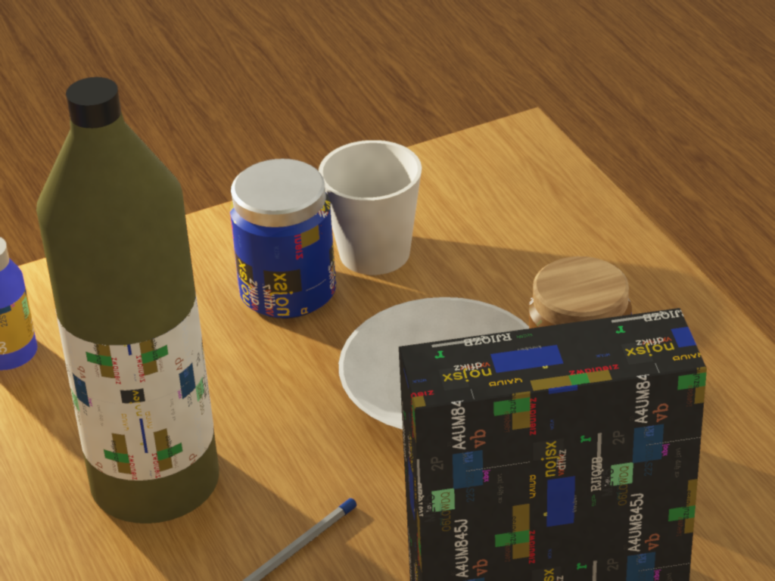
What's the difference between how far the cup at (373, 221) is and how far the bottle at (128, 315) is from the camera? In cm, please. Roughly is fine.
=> 26 cm.
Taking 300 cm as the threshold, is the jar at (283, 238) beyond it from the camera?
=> No.
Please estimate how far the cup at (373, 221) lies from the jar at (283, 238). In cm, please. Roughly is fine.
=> 8 cm.
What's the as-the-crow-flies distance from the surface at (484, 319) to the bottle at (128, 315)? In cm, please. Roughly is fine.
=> 32 cm.
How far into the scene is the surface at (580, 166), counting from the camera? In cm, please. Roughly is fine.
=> 158 cm.
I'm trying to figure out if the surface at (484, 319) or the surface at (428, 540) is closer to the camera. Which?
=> The surface at (428, 540).
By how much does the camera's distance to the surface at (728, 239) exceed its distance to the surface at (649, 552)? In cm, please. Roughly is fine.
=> 170 cm.
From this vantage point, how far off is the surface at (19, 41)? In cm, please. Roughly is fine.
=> 338 cm.
